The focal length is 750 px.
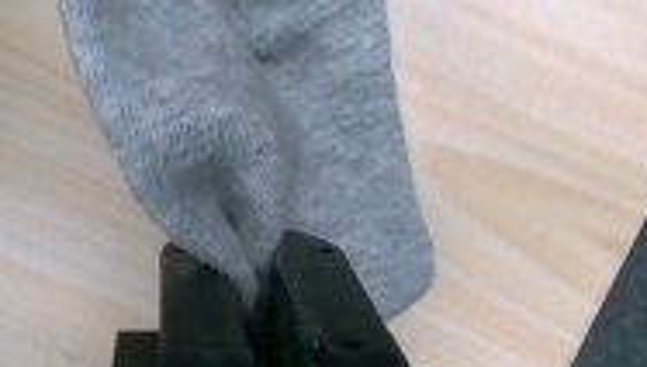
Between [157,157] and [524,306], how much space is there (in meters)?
0.142

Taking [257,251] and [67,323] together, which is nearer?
[257,251]

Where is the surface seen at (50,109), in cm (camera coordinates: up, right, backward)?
(1.9, -6.7, -17.9)

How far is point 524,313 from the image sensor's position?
0.207 metres

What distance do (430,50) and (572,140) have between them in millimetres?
43

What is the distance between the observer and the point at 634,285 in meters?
0.995

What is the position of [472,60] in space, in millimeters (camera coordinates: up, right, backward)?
(30, 35, -199)

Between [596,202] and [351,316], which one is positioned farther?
[596,202]

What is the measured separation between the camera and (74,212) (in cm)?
18.2

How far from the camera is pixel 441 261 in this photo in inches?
7.94

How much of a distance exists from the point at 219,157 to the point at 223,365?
29 millimetres

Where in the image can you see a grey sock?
(233, 57)

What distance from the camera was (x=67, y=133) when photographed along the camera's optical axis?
180mm

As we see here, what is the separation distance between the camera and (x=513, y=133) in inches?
7.97

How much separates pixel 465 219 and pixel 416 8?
0.054 m

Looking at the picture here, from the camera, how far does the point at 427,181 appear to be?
199 millimetres

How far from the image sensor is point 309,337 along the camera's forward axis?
83 millimetres
